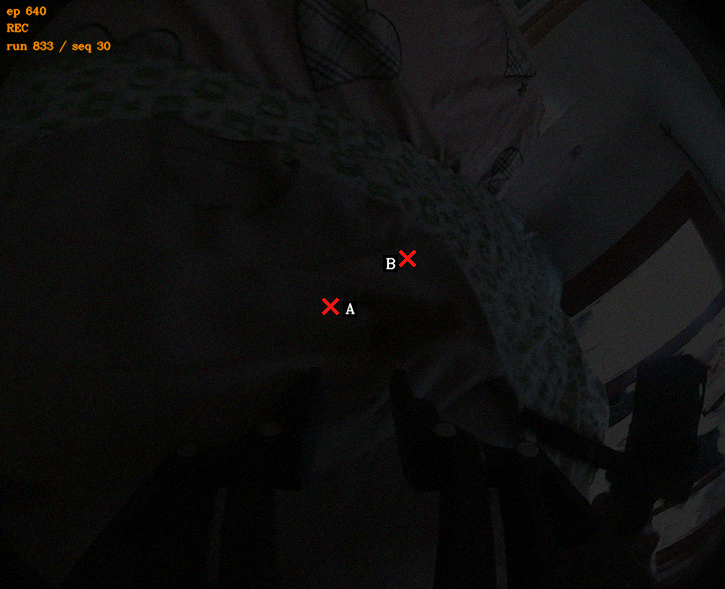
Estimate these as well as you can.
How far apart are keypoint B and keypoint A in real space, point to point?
10.6 centimeters

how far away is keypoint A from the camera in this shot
18.6 centimeters

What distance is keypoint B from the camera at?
25.8 centimeters

